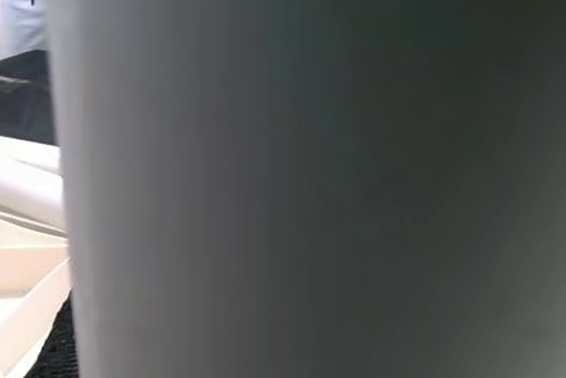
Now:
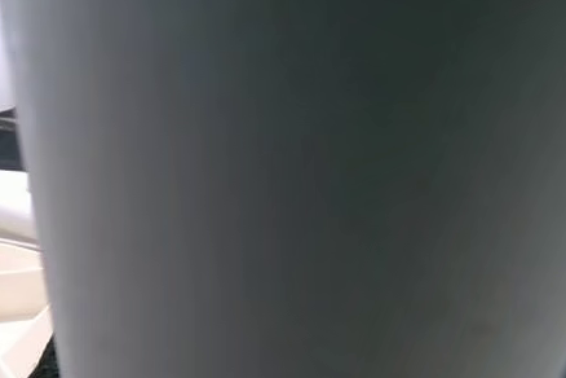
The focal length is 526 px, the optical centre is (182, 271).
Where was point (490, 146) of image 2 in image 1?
out of view
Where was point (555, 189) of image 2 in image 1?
out of view
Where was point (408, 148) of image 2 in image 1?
out of view
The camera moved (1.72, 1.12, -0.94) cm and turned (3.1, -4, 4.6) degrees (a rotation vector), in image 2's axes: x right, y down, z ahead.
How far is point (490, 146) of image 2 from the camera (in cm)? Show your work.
In image 1: out of view, so can't triangulate
Estimated depth ~ 4.2 cm
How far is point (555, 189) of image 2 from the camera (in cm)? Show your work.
In image 1: out of view, so can't triangulate
Estimated depth ~ 4.4 cm
